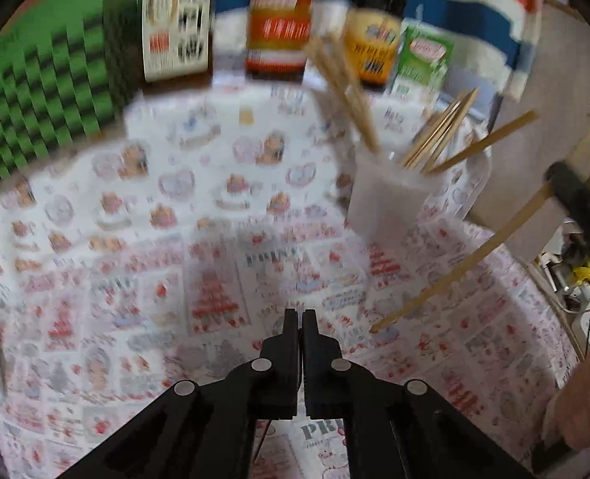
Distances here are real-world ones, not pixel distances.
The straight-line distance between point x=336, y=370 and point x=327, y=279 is 158 mm.
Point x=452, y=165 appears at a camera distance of 184 mm.
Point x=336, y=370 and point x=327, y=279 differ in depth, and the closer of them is point x=336, y=370.
